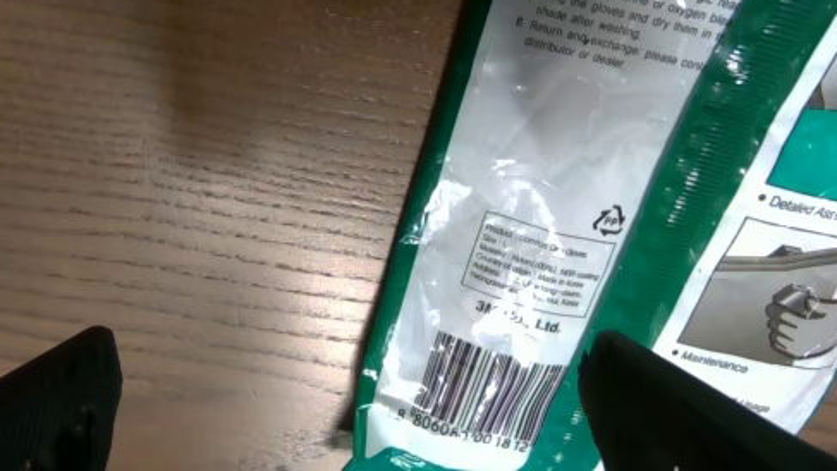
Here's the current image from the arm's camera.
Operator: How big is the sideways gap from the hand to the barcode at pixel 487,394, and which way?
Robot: Right by 0.040 m.
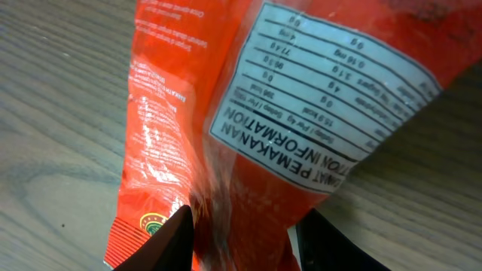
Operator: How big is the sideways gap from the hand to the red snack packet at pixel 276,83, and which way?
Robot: Right by 0.011 m.
